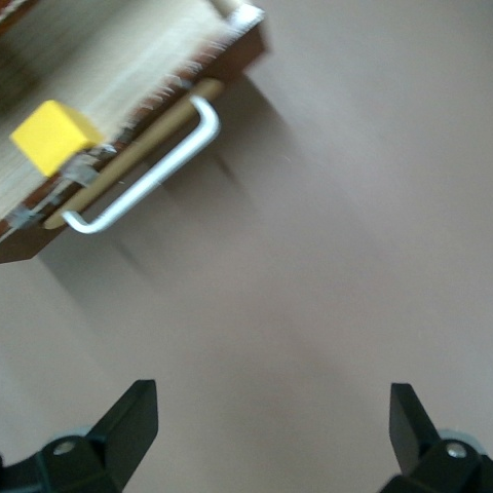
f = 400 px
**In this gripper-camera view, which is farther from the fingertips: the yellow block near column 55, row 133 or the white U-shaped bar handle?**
the yellow block

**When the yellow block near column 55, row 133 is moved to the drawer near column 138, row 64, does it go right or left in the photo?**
right

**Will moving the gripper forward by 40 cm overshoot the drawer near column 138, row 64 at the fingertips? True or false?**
true

